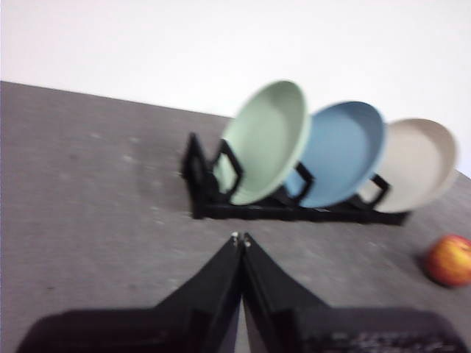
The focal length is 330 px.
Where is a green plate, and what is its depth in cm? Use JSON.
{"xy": [268, 139], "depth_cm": 52.1}
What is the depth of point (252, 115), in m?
0.563
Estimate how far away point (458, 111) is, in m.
1.132
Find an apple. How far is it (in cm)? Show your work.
Pixel: (450, 261)
Edges: (447, 234), (447, 284)
Apparent size = 284 - 234 = 50 px
Real size ≈ 7.2 cm
Depth = focal length × real size / apparent size = 330 × 7.2 / 50 = 47.5 cm
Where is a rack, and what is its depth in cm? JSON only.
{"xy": [294, 210], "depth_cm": 52.7}
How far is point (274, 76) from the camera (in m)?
0.866
